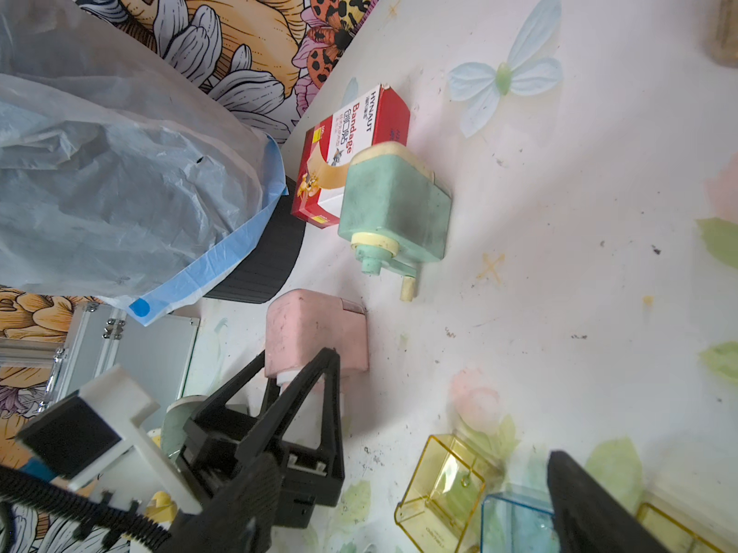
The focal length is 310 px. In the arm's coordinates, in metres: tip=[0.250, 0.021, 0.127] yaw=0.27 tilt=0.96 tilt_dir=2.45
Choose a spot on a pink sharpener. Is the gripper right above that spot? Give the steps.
Pink sharpener: pixel (312, 321)
Going straight down, the gripper lands at: (541, 425)
Error right in the image ≈ -0.153 m
Error up in the image ≈ 0.066 m
Image right, in the arm's axes = (cos(yaw), sin(yaw)) = (cos(0.27), sin(0.27)) = (0.964, 0.267)
Image up, in the arm's axes = (-sin(yaw), cos(yaw)) = (-0.267, 0.964)
Move = error right × image right + error up × image up = -0.153 × (0.964, 0.267) + 0.066 × (-0.267, 0.964) = (-0.165, 0.023) m
New position = tip + move = (0.250, 0.021) + (-0.165, 0.023) = (0.085, 0.044) m
Distance to move = √((-0.165)² + 0.023²) = 0.167 m
Lined up (within 0.02 m)? 0.167 ≥ 0.02, so no
